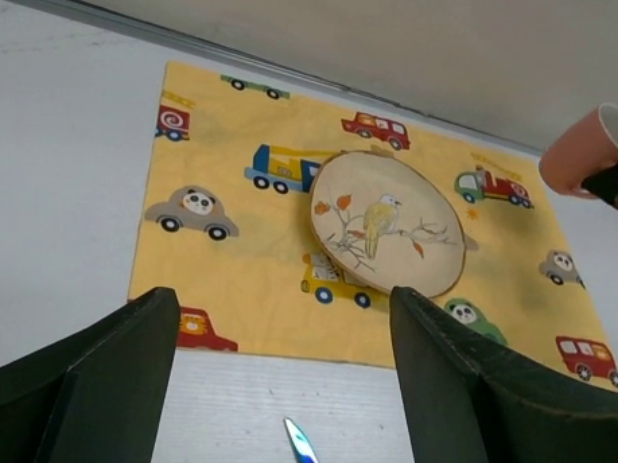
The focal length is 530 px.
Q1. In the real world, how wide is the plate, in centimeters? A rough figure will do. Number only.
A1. 19

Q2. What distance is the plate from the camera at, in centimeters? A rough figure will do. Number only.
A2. 60

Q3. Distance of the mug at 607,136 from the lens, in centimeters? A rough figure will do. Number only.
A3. 59

